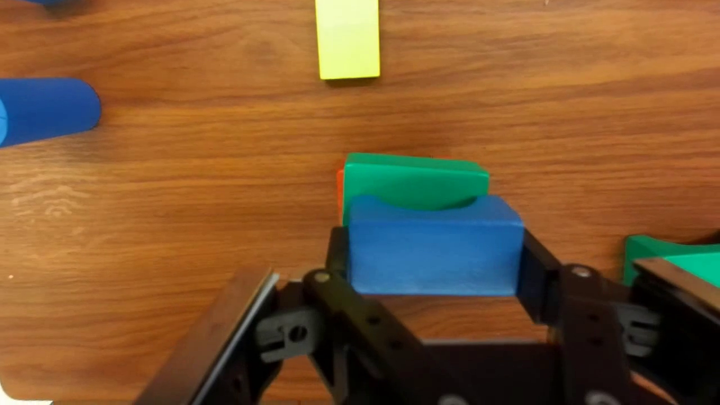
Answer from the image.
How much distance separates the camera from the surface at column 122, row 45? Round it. Approximately 0.22 metres
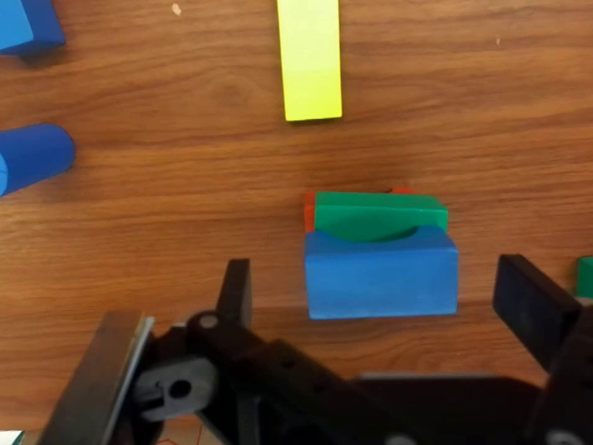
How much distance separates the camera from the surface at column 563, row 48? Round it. Approximately 0.24 metres
